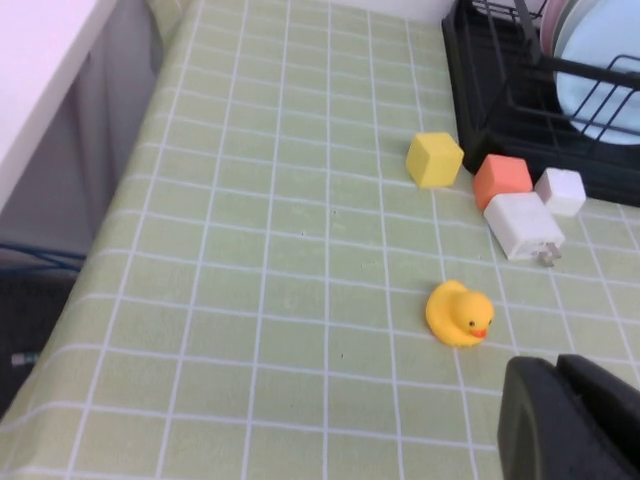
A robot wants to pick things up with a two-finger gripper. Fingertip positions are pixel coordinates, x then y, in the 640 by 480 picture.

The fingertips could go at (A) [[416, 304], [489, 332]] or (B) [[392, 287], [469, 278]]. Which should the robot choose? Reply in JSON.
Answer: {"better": "A", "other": "slips"}

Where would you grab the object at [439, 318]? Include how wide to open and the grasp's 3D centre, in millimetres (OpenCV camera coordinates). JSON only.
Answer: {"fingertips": [[395, 297], [511, 340]], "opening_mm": 88, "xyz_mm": [100, 52, 443]}

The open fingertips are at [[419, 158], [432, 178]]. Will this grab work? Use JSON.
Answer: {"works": false, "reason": "too_narrow"}

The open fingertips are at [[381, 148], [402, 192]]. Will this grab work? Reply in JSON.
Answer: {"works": false, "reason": "misses"}

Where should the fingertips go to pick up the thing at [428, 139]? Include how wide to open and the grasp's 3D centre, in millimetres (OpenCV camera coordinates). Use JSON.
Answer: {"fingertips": [[395, 174], [471, 177]], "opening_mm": 75, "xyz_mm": [107, -65, 548]}

